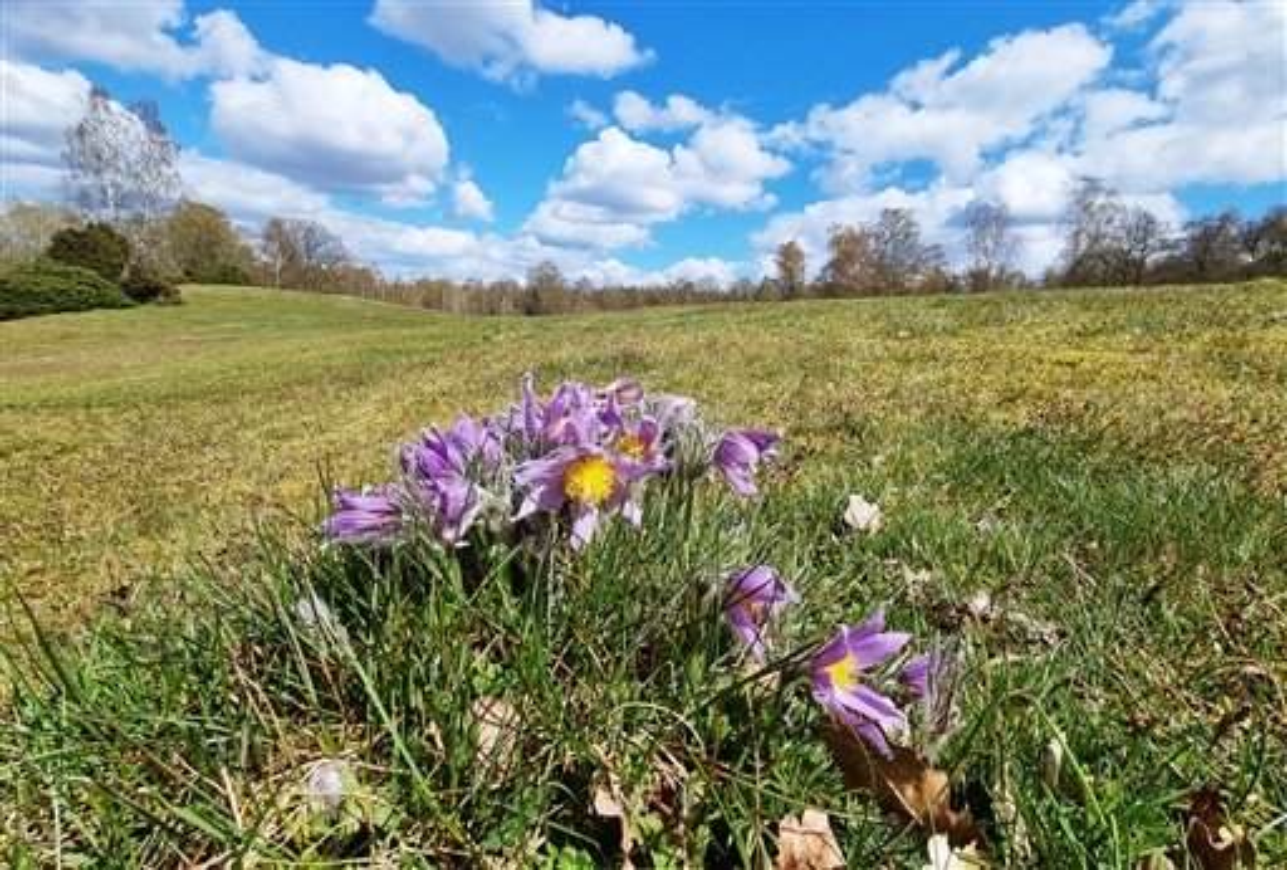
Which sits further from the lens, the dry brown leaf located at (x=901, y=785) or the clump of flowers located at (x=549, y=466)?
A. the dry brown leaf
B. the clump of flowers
B.
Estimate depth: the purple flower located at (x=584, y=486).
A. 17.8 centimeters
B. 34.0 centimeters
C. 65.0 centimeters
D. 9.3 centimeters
B.
